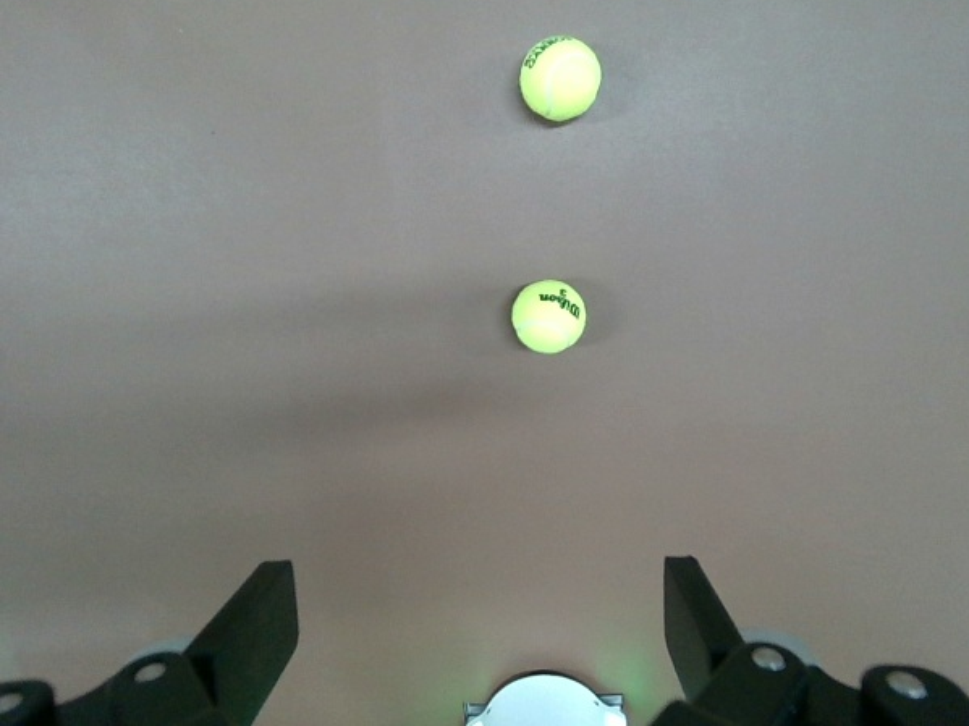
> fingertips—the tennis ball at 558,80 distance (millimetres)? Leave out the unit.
441
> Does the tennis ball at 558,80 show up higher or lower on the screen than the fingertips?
higher
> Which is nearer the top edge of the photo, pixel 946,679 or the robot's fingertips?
the robot's fingertips
